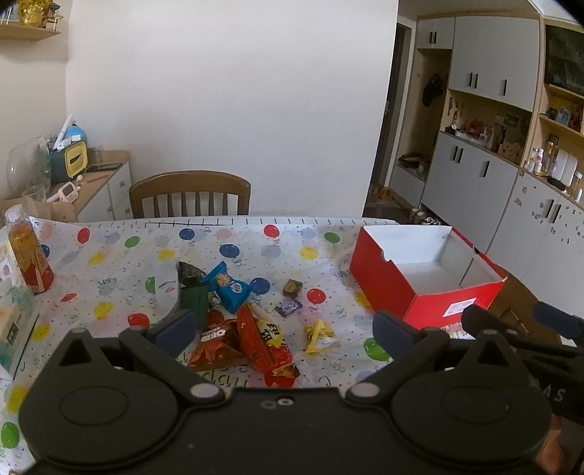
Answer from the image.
Input: What's the camera-distance offset of the point at x=184, y=268 beyond the point at x=82, y=356?
Output: 0.386 m
Input: Distance of the point at x=421, y=219 from the lens?
Output: 2.443 m
Input: distance from camera to the point at x=190, y=137?
Output: 1.127 m
Input: What's the range from the camera to the point at x=125, y=265?
Output: 0.505 m
Input: Camera-to-point at x=253, y=392 range?
Output: 0.060 m
Input: From the viewpoint of this shot, is the point at x=175, y=156 under 0.5 m away?
Output: No
